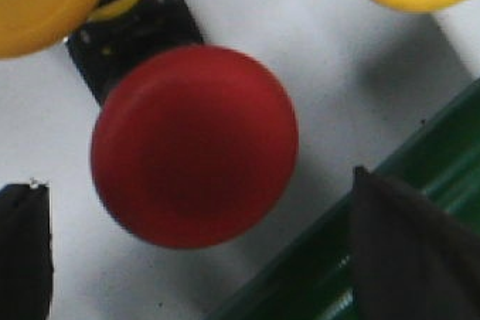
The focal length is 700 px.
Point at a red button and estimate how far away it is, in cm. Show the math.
Location: (194, 136)
Edge pixels: (92, 146), (296, 146)
Span in the image = 296 − 92 = 204 px
Physical span ≈ 3.7 cm
Distance from the camera = focal length × physical span ÷ span in the image = 700 × 3.7 ÷ 204 = 12.7 cm
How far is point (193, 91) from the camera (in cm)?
12.1
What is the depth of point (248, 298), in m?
0.158
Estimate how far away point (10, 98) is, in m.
0.192
